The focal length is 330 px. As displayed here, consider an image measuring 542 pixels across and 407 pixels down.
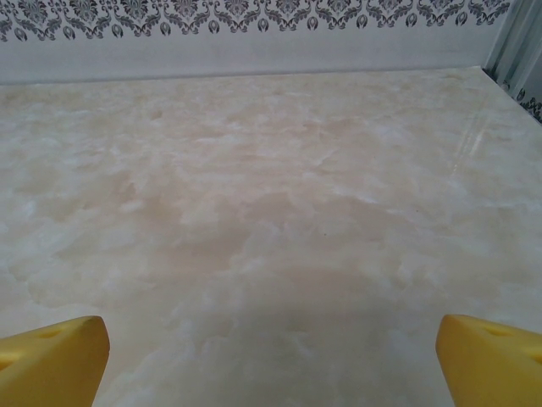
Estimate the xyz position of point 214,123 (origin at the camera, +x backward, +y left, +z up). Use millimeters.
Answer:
(-327, 55, 82)

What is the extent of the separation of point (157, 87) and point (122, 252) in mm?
237

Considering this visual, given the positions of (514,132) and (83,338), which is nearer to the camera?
(83,338)

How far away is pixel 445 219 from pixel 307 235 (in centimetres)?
9.8

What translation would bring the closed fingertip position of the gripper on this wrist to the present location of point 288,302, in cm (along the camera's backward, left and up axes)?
(-9.8, -0.9, -1.9)

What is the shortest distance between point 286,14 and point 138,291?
0.355 metres

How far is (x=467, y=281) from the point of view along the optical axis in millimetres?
197

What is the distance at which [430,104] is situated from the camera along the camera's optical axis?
340mm

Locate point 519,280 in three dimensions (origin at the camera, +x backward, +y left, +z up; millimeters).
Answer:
(-196, -148, -44)

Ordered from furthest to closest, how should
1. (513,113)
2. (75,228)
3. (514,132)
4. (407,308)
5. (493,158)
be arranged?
(513,113) > (514,132) > (493,158) > (75,228) > (407,308)

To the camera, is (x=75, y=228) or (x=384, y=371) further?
(x=75, y=228)

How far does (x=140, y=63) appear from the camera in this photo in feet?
1.392

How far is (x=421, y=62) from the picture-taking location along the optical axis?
0.431 meters

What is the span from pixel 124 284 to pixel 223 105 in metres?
0.216

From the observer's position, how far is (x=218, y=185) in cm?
26.4

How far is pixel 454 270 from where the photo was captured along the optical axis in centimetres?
20.3

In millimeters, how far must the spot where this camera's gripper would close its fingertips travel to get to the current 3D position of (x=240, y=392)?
86

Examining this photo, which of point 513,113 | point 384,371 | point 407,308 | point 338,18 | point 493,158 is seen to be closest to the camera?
point 384,371

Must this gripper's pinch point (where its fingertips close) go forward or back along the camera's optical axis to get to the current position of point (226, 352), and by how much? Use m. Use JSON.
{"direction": "forward", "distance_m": 0.080}

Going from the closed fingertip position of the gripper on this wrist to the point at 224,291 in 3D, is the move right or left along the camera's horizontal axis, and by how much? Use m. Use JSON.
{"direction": "left", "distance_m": 0.028}

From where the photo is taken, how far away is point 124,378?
16.5 centimetres

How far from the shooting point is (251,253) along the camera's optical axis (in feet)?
0.712

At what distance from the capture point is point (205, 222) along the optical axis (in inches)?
9.32

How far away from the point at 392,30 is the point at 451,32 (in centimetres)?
7.4

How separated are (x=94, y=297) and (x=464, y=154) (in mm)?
299

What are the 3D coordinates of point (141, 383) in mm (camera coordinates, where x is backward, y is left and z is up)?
(-163, 64, -87)

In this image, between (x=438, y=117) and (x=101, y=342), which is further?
(x=438, y=117)
